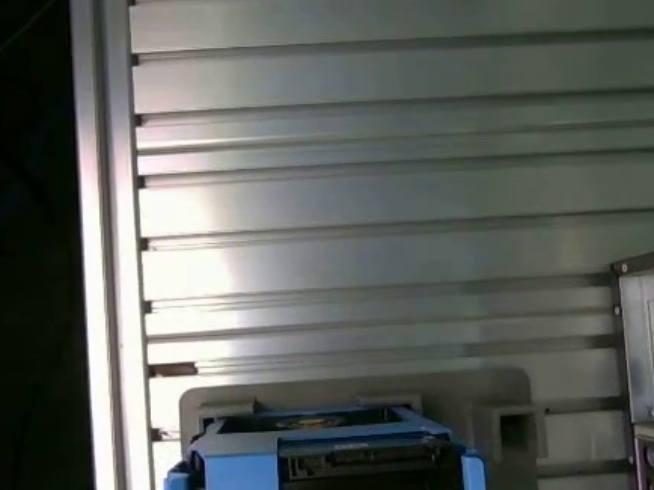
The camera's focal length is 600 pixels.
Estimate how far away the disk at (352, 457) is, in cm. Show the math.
Physical size ≈ 11.2 cm
Edge pixels: (169, 470), (470, 449)
Size in the image = √((470 − 169)² + (470 − 449)²) = 302 px
Depth = focal length × physical size ÷ size in the image = 600 × 11.2 ÷ 302 = 22.3 cm
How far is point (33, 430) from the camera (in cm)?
117.5
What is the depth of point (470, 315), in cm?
37.8
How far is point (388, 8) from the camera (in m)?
0.38
